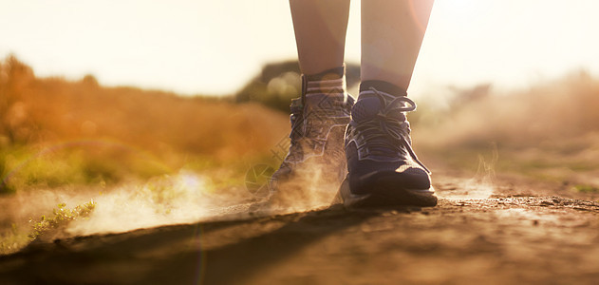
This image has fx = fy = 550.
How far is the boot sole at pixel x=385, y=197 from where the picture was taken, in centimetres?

64.1 cm

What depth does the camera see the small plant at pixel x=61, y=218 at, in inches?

28.3 in

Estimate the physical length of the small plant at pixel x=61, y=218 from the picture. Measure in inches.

3.8 in

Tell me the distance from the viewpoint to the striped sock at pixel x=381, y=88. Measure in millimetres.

719 mm

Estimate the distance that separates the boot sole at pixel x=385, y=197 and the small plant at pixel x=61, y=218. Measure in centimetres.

42.1 cm

